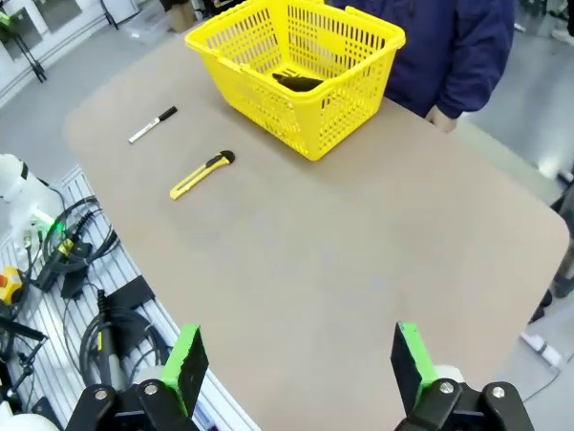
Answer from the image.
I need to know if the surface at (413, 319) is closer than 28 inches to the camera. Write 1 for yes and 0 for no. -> 1
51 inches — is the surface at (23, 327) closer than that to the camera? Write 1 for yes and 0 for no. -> 1
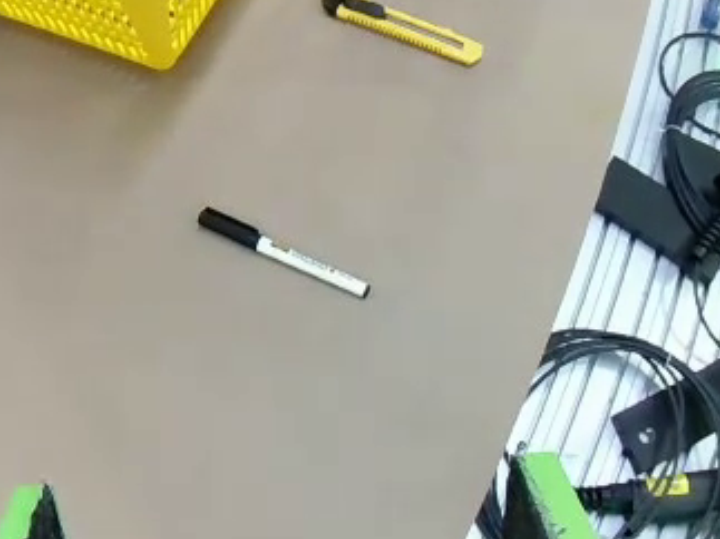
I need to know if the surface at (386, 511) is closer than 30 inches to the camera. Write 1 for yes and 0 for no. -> 1
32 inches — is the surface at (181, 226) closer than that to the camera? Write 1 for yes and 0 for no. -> 1
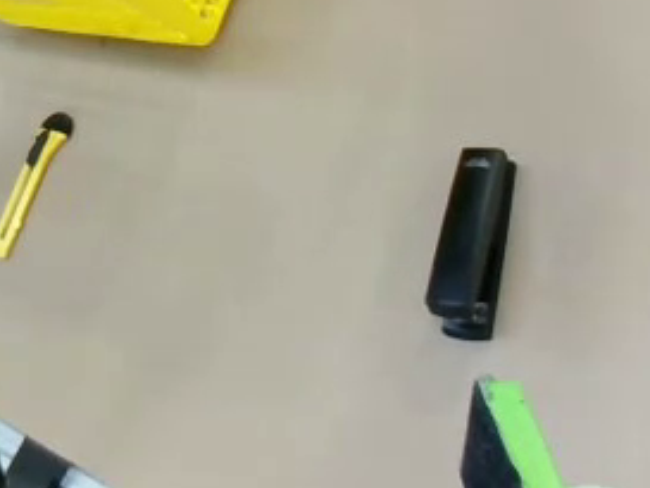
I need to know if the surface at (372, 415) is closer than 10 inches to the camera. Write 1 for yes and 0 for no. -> 0
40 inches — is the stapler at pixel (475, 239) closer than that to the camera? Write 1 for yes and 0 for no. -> 1
